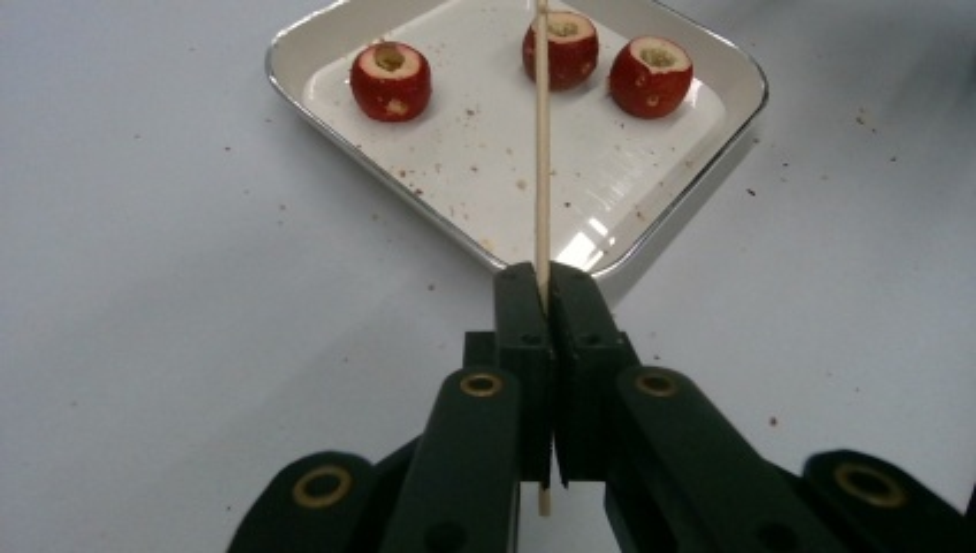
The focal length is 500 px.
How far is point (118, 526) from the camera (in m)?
0.12
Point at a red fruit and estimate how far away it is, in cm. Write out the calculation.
Location: (392, 67)
Endpoints: (351, 81), (429, 81)
Size in pixels = 429 − 351 = 78 px
Physical size ≈ 2.7 cm
Distance from the camera = focal length × physical size / size in pixels = 500 × 2.7 / 78 = 17.3 cm
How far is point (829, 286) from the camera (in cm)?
16.9
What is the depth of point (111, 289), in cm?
14.6
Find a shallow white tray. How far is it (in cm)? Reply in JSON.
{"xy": [452, 157], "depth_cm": 17.9}
